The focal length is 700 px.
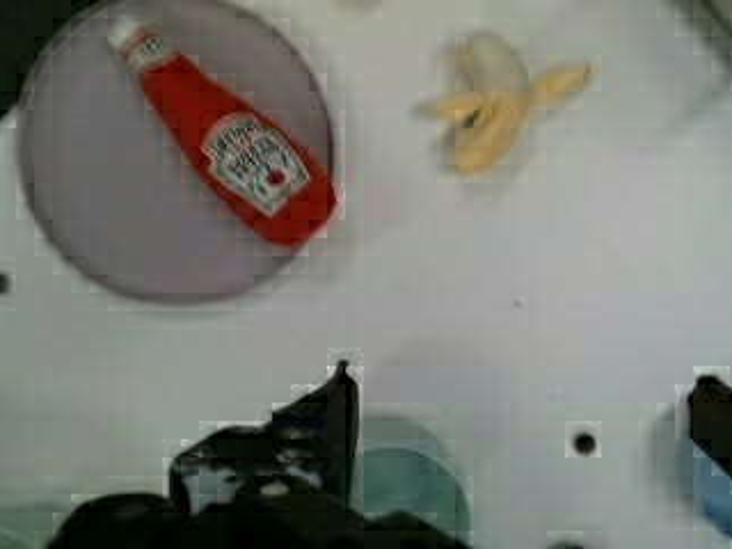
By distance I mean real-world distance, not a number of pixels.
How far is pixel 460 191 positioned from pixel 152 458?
322mm

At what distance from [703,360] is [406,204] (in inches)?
10.37

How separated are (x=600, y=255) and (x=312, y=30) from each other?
0.291 meters

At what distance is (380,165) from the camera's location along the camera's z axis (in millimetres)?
564

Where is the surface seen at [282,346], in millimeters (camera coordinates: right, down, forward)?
(-66, 57, 561)

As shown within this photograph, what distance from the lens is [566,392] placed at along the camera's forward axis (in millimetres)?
555

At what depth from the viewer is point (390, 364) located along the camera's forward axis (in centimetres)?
55.8

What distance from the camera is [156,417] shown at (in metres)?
0.560

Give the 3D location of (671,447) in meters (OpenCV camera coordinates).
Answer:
(0.237, 0.134, 0.545)

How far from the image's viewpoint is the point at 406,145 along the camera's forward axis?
0.564 metres

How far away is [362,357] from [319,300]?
57 millimetres

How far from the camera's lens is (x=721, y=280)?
1.826 ft

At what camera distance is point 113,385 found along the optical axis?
562 millimetres

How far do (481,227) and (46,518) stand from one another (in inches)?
16.00

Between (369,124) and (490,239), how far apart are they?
0.134 m

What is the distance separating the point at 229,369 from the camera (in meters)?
0.557

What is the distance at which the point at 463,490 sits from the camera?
0.543 m

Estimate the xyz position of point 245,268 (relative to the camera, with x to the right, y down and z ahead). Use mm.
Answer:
(-92, -4, 540)
